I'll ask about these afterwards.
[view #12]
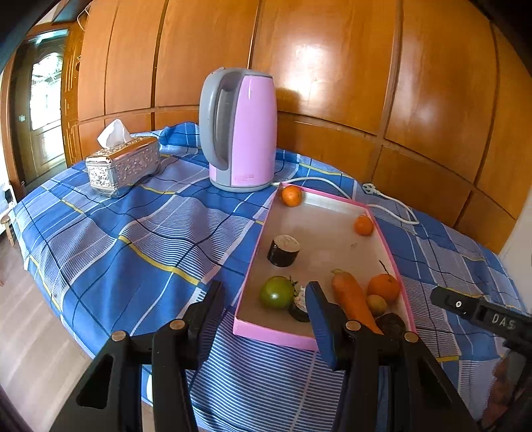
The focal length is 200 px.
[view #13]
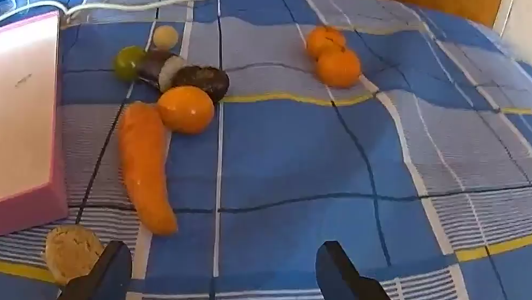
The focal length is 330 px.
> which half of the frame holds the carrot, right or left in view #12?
Right
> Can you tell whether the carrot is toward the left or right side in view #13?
Left
